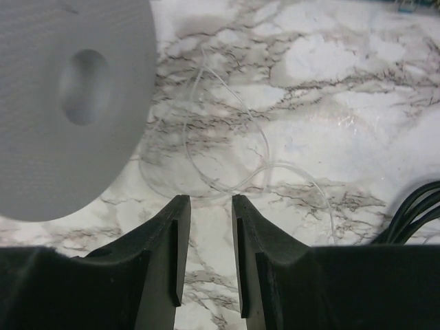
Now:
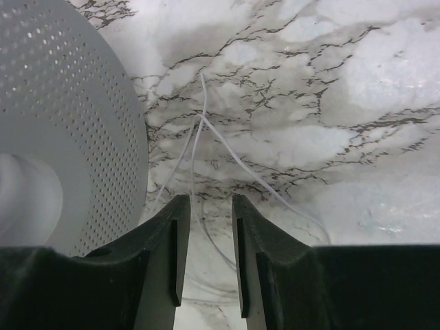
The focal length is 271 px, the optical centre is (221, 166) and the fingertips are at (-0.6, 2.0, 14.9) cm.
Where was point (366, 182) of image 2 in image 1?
[290, 120]
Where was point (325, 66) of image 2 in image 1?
[275, 51]
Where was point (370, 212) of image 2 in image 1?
[291, 139]
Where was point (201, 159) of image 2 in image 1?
[192, 101]
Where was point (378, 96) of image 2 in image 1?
[300, 72]
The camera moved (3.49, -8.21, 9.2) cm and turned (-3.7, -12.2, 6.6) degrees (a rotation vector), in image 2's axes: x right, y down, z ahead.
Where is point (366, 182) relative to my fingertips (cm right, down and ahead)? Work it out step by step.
Match in image 1: (290, 120)
Lens distortion: small
Without the rotation = (290, 120) rotated by (3.7, 12.2, -6.6) degrees = (350, 85)
Parallax in y = 85 - 182 = -97 px
Pixels from centre = 85 - 166 = -81 px
Depth = (focal length * move down - pixels from centre * move ahead) / parallax = (271 * (-8.21) - (-81) * 9.2) / (-97) = (-2224.91 - (-745.2)) / (-97) = -1479.71 / (-97) = 15.3 cm
Right of the camera = (x - centre x) * depth / focal length = (366 - 221) * 15.3 / 271 = 8.2 cm
Down from the camera = (y - centre y) * depth / focal length = (182 - 166) * 15.3 / 271 = 0.9 cm
From the fingertips = (right, down, depth) - fingertips = (8.2, 0.9, 15.3) - (-0.6, 2.0, 14.9) = (8.8, -1.1, 0.4) cm
Between the fingers? no
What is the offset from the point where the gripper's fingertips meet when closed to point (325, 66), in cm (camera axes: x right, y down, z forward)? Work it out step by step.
Match in image 1: (275, 51)
Lens distortion: small
Without the rotation = (275, 51) rotated by (3.7, 12.2, -6.6) degrees = (325, 12)
Parallax in y = 12 - 66 = -54 px
Pixels from centre = 12 - 166 = -154 px
Depth = (focal length * move down - pixels from centre * move ahead) / parallax = (271 * (-8.21) - (-154) * 9.2) / (-54) = (-2224.91 - (-1416.8)) / (-54) = -808.11 / (-54) = 15.0 cm
Right of the camera = (x - centre x) * depth / focal length = (325 - 221) * 15.0 / 271 = 5.8 cm
Down from the camera = (y - centre y) * depth / focal length = (66 - 166) * 15.0 / 271 = -5.5 cm
From the fingertips = (right, down, depth) - fingertips = (5.8, -5.5, 15.0) - (-0.6, 2.0, 14.9) = (6.4, -7.5, 0.1) cm
Between the fingers? no
